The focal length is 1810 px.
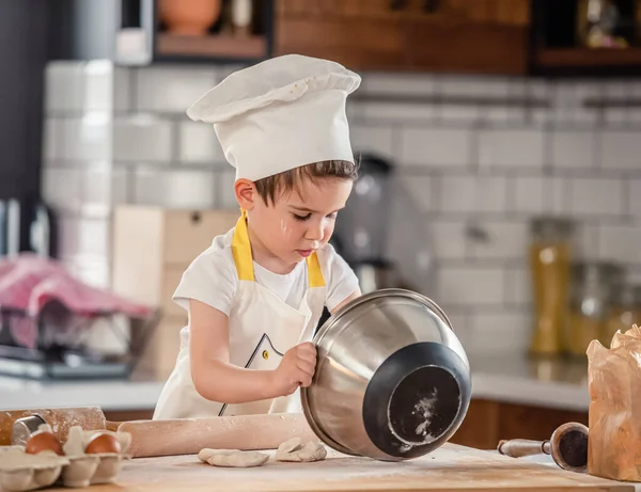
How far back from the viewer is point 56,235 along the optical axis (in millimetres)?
4650

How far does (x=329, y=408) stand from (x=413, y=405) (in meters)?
0.11

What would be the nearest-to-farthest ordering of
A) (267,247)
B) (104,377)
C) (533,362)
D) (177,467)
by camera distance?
(177,467) → (267,247) → (104,377) → (533,362)

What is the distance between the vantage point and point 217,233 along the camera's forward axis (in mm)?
4199

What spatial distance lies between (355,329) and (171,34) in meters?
2.29

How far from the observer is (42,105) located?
466 cm

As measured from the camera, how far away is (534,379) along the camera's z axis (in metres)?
4.21

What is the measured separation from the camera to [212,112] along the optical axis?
8.03 ft

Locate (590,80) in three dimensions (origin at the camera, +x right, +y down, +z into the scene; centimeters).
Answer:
(76, -47, 509)

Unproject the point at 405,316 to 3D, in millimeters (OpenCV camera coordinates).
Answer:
(101, 84, 2141)

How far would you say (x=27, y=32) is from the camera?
4.67 m

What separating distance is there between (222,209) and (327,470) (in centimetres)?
256

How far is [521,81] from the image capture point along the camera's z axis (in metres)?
5.10

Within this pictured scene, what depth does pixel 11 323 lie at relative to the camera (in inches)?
163

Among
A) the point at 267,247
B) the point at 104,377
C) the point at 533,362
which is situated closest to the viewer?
the point at 267,247

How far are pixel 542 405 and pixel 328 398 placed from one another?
2.08m

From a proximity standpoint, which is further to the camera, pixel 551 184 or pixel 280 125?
pixel 551 184

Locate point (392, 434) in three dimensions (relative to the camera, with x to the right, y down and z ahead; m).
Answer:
(0.08, 0.22, 2.08)

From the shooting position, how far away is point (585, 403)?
159 inches

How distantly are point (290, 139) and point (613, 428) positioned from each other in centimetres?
59

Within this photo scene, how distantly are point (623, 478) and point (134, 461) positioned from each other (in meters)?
0.59

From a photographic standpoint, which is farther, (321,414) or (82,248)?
(82,248)
